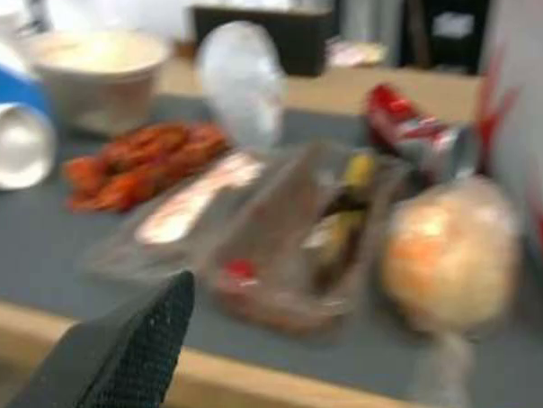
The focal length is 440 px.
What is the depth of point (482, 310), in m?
0.246
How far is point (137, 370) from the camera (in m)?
0.092
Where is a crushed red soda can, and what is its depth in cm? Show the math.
Location: (405, 131)
Edges: (365, 108), (470, 172)
Size in pixels = sqrt((470 - 365)^2 + (172 - 108)^2) = 123 px
Actual size ≈ 12.0 cm
Distance = focal length * actual size / size in pixels = 440 * 12.0 / 123 = 42.9 cm
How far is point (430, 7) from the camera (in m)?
2.590
